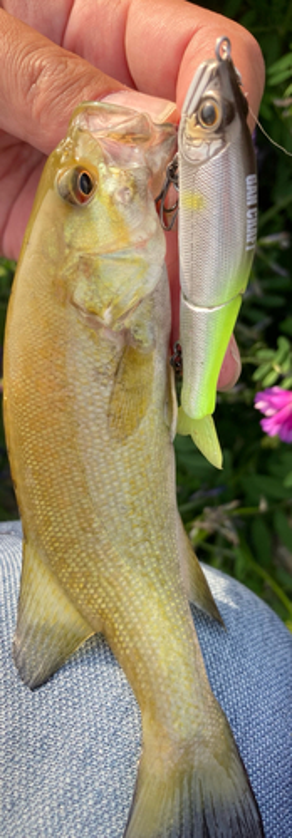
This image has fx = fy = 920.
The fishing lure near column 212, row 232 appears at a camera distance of 22.9 cm.
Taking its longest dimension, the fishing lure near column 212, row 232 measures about 10.3 cm.
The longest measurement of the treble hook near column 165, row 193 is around 2.1 cm.
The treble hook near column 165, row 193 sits 25.1 cm from the camera.
